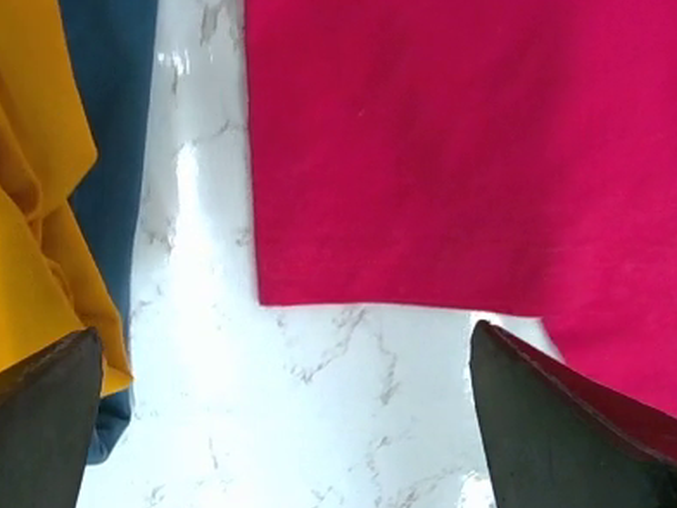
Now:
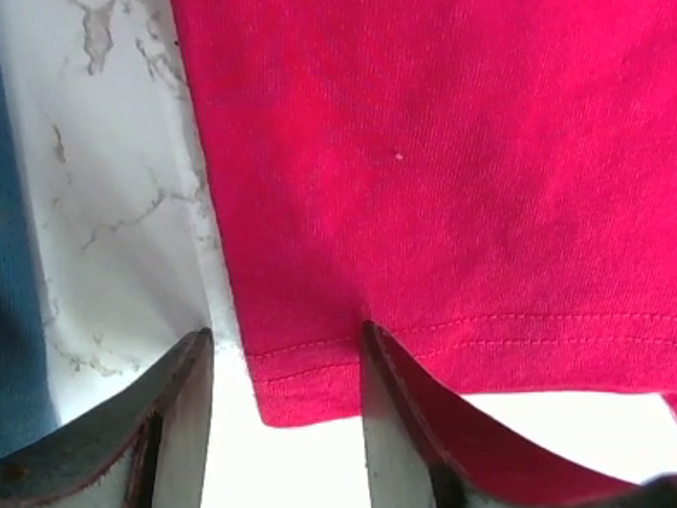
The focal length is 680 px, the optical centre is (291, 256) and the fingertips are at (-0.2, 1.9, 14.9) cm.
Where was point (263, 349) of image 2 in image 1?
[267, 242]
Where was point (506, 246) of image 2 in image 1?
[426, 185]
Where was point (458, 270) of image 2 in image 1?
[396, 201]
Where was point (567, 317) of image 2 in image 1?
[467, 243]
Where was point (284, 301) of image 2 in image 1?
[284, 206]
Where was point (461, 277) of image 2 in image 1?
[398, 206]
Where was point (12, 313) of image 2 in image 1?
[138, 162]
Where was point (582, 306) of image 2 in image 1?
[477, 235]
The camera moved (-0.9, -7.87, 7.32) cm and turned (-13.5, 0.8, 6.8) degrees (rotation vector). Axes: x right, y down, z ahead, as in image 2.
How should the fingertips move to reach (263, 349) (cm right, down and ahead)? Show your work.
Match in image 1: (267, 242)
Lens distortion: small
Without the rotation = (267, 242) rotated by (13.5, -0.8, -6.8) degrees = (245, 82)
Disparity in y = 82 - 349 = -267 px
Pixels from centre = 82 - 256 = -174 px
Depth = (focal length * move down - pixels from centre * move ahead) / disparity = (680 * (-7.87) - (-174) * 7.32) / (-267) = (-5351.6 - (-1273.68)) / (-267) = -4077.92 / (-267) = 15.3 cm
Right of the camera = (x - centre x) * depth / focal length = (263 - 291) * 15.3 / 680 = -0.6 cm
Down from the camera = (y - centre y) * depth / focal length = (349 - 256) * 15.3 / 680 = 2.1 cm
Offset = (right, down, depth) - fingertips = (-0.6, 2.1, 15.3) - (-0.2, 1.9, 14.9) = (-0.4, 0.2, 0.4) cm
Would the fingertips close on that exact spot? yes
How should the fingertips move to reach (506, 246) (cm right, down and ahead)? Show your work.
Match in image 1: (426, 185)
Lens distortion: small
Without the rotation = (426, 185) rotated by (13.5, -0.8, -6.8) degrees = (404, 0)
Disparity in y = 0 - 246 = -246 px
Pixels from centre = 0 - 256 = -256 px
Depth = (focal length * move down - pixels from centre * move ahead) / disparity = (680 * (-7.87) - (-256) * 7.32) / (-246) = (-5351.6 - (-1873.92)) / (-246) = -3477.68 / (-246) = 14.1 cm
Right of the camera = (x - centre x) * depth / focal length = (506 - 291) * 14.1 / 680 = 4.5 cm
Down from the camera = (y - centre y) * depth / focal length = (246 - 256) * 14.1 / 680 = -0.2 cm
Offset = (right, down, depth) - fingertips = (4.5, -0.2, 14.1) - (-0.2, 1.9, 14.9) = (4.7, -2.1, -0.8) cm
Would the fingertips close on that exact spot? no
